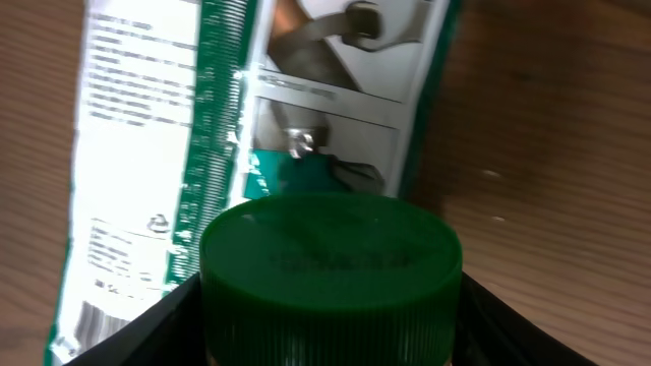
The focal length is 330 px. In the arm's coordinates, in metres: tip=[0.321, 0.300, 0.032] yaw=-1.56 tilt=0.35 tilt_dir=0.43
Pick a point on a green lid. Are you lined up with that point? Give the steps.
Green lid: at (331, 265)
Going straight down, the gripper lands at: (337, 255)
Error right in the image ≈ 0.005 m
Error up in the image ≈ 0.018 m, after correcting for the viewing angle (in raw pixels, the point is below the landing spot)
Image right, in the arm's axes = (cos(yaw), sin(yaw)) = (cos(-1.56), sin(-1.56)) = (0.011, -1.000)
Image up, in the arm's axes = (-sin(yaw), cos(yaw)) = (1.000, 0.011)
Move = error right × image right + error up × image up = 0.005 × (0.011, -1.000) + 0.018 × (1.000, 0.011) = (0.018, -0.005) m
Target = tip + move = (0.321, 0.300) + (0.018, -0.005) = (0.339, 0.295) m
Distance to move = √(0.018² + (-0.005)²) = 0.019 m
Lined up (within 0.02 m)? 0.019 < 0.02, so yes
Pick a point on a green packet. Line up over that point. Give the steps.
Green packet: at (254, 100)
Going straight down, the gripper lands at: (337, 255)
Error right in the image ≈ -0.028 m
Error up in the image ≈ 0.061 m
Image right, in the arm's axes = (cos(yaw), sin(yaw)) = (cos(-1.56), sin(-1.56)) = (0.011, -1.000)
Image up, in the arm's axes = (-sin(yaw), cos(yaw)) = (1.000, 0.011)
Move = error right × image right + error up × image up = -0.028 × (0.011, -1.000) + 0.061 × (1.000, 0.011) = (0.061, 0.029) m
Target = tip + move = (0.321, 0.300) + (0.061, 0.029) = (0.382, 0.329) m
Distance to move = √(0.061² + 0.029²) = 0.068 m
Lined up before the move (within 0.02 m)? 0.068 ≥ 0.02, so no
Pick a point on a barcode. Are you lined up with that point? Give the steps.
Barcode: at (98, 325)
Going straight down, the gripper lands at: (337, 255)
Error right in the image ≈ -0.102 m
Error up in the image ≈ -0.033 m
Image right, in the arm's axes = (cos(yaw), sin(yaw)) = (cos(-1.56), sin(-1.56)) = (0.011, -1.000)
Image up, in the arm's axes = (-sin(yaw), cos(yaw)) = (1.000, 0.011)
Move = error right × image right + error up × image up = -0.102 × (0.011, -1.000) + (-0.033) × (1.000, 0.011) = (-0.034, 0.102) m
Target = tip + move = (0.321, 0.300) + (-0.034, 0.102) = (0.287, 0.402) m
Distance to move = √((-0.034)² + 0.102²) = 0.108 m
Lined up (within 0.02 m)? 0.108 ≥ 0.02, so no
